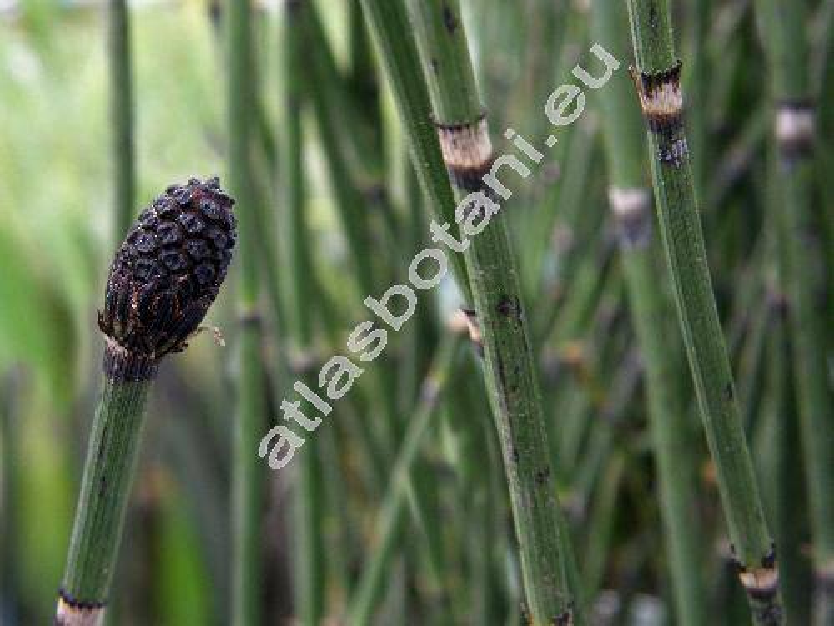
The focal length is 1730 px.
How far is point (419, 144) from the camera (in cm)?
20.8
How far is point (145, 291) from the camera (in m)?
0.189
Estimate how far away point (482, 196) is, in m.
0.201
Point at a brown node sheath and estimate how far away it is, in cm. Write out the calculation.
Location: (663, 111)
Endpoints: (654, 74), (678, 166)
Size in pixels = √((678 - 654)² + (166 - 74)²) = 95 px
Actual size ≈ 1.1 cm
Depth = focal length · actual size / size in pixels = 1730 · 1.1 / 95 = 20.0 cm
